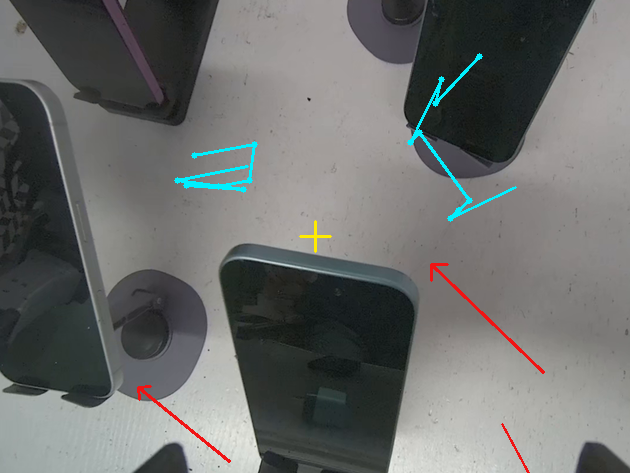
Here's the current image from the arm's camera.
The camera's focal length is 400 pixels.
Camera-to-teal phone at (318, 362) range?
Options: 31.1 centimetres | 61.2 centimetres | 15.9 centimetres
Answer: 15.9 centimetres
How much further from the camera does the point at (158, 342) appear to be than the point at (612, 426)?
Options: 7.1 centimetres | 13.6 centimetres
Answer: 7.1 centimetres
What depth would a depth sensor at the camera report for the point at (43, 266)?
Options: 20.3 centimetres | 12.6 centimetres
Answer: 20.3 centimetres
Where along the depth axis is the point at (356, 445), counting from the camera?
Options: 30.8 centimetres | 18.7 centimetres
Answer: 18.7 centimetres
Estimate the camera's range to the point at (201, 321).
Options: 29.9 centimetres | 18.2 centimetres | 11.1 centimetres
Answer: 29.9 centimetres
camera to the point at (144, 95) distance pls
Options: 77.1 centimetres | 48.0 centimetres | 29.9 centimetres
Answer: 29.9 centimetres
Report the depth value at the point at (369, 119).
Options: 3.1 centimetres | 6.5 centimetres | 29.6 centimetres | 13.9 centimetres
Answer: 29.6 centimetres
